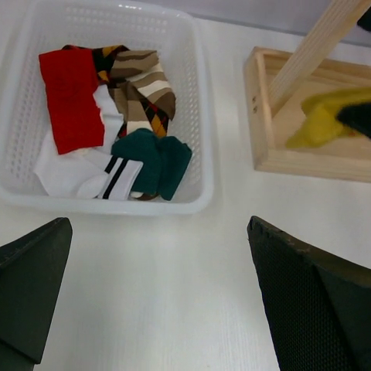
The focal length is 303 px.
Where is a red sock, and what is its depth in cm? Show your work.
Position in the image: (72, 97)
Edges: (64, 49), (83, 147)
Apparent size = sqrt((83 - 64)**2 + (147 - 49)**2) = 100 px
Real size ~ 15.2 cm
Distance from the camera = focal length * real size / apparent size = 303 * 15.2 / 100 = 46.1 cm
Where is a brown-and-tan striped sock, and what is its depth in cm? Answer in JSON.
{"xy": [143, 89], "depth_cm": 48.7}
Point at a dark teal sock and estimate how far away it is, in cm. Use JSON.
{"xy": [155, 158], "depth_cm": 42.9}
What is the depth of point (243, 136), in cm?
53.8
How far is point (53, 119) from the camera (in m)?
0.45
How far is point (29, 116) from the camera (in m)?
0.42
